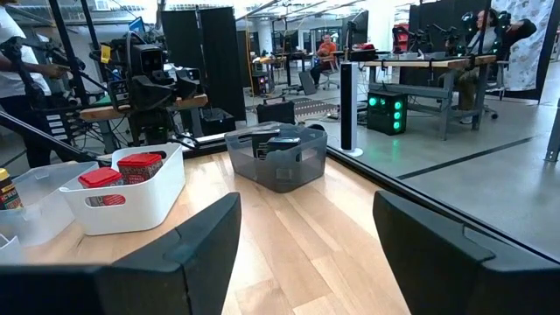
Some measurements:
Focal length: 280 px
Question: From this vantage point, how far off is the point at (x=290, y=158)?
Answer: approx. 49.1 cm

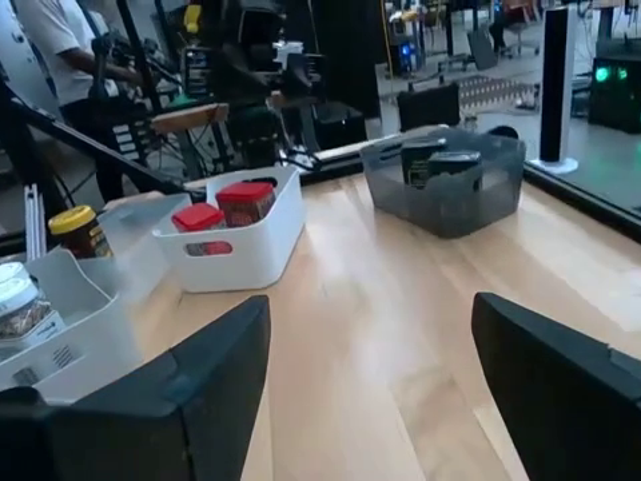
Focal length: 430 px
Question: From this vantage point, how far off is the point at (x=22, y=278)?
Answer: approx. 39.1 cm

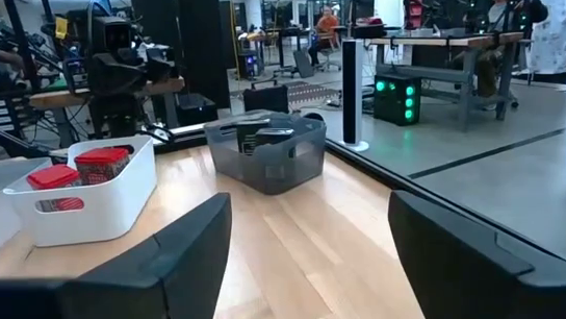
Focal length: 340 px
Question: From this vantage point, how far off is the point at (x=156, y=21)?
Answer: approx. 323.9 cm

